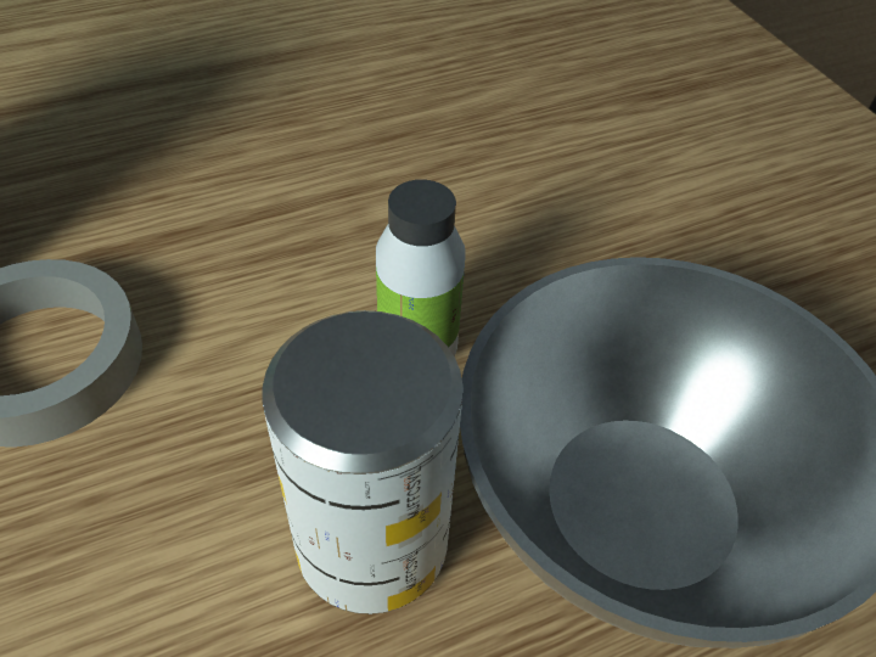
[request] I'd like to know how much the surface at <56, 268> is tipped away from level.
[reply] About 0°.
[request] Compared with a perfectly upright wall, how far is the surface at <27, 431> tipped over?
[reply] About 0°.
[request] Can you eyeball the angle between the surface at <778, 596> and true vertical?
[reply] About 35°.
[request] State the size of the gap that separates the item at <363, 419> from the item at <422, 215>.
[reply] About 62 mm.
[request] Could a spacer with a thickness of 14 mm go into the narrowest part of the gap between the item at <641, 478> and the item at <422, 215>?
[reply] Yes.
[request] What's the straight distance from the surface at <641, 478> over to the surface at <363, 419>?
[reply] About 179 mm.
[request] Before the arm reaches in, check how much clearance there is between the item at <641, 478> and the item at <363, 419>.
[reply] About 4 mm.
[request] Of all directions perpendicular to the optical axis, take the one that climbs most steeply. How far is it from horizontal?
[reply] About 40°.
